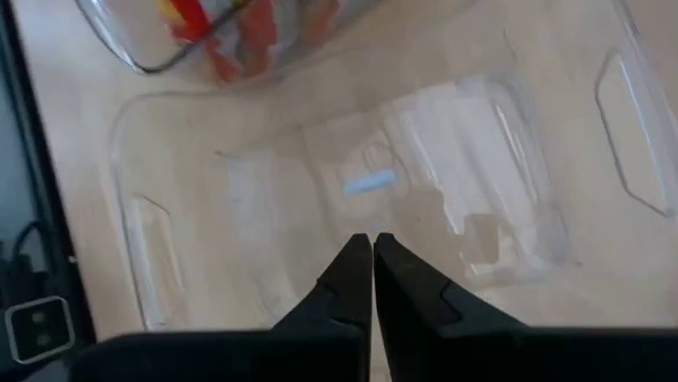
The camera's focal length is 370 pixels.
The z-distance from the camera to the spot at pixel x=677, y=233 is 23.3 centimeters.
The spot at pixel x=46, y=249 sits 33.7 centimeters from the camera.
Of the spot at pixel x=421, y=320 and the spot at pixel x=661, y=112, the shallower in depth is the spot at pixel x=421, y=320.
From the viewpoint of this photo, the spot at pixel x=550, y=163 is 25.1 centimeters away.
